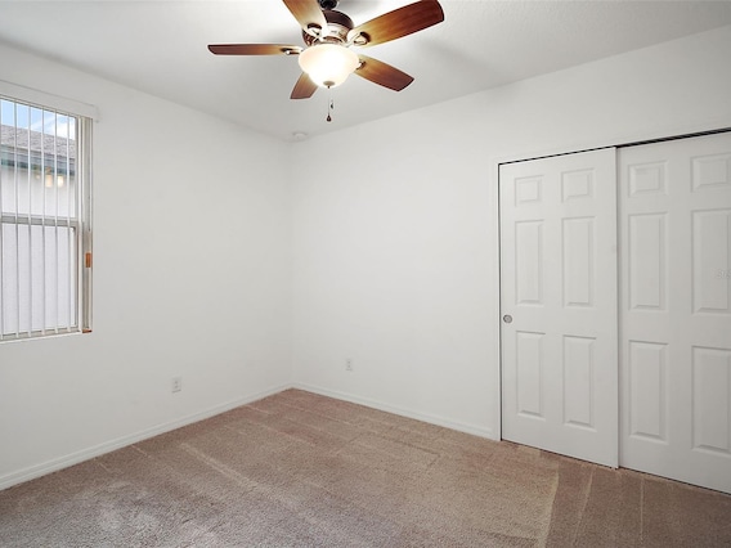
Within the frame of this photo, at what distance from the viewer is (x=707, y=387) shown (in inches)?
95.3

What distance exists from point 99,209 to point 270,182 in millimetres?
1645

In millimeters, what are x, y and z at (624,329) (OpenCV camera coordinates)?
(1655, 359, 2659)

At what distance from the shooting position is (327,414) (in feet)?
11.5

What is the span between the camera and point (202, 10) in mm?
2023

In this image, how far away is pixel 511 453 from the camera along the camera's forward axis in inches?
112

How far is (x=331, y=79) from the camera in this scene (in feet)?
6.29

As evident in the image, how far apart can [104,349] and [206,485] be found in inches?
47.6

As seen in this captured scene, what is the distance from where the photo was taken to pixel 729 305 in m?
2.37

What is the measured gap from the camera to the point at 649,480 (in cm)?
250

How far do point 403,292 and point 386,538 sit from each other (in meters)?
1.93

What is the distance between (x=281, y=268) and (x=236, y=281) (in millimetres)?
581

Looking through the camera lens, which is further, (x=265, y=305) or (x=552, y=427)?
(x=265, y=305)

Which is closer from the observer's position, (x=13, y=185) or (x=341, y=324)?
(x=13, y=185)

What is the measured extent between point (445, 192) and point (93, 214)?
2.58 metres

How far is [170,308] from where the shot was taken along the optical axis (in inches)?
125

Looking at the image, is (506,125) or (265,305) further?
(265,305)

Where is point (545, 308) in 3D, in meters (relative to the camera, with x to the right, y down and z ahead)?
(1.25, 0.24, 2.89)

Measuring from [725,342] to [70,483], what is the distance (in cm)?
391

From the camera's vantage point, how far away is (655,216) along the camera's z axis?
2548 mm

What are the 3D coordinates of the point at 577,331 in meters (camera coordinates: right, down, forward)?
(1.42, 0.39, 2.78)

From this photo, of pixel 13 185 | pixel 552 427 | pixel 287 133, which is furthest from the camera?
pixel 287 133

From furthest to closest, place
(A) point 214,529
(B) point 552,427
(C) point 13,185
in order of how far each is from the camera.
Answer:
(B) point 552,427
(C) point 13,185
(A) point 214,529
